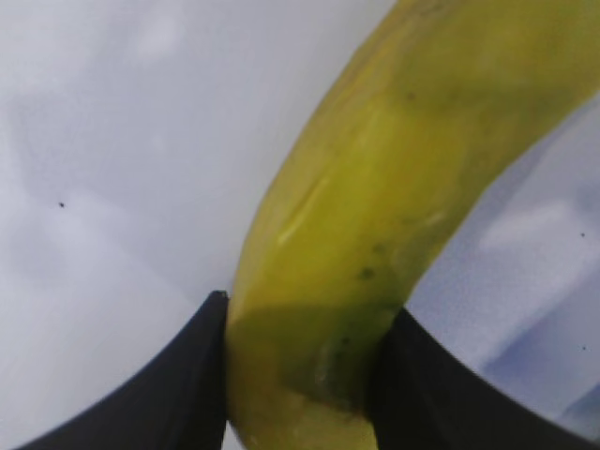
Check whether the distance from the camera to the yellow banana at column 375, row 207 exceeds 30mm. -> yes
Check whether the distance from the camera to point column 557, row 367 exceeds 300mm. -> no
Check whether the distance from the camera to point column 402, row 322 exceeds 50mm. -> yes
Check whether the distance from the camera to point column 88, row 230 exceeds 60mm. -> yes
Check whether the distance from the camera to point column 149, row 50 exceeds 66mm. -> yes
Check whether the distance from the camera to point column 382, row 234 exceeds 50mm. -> yes
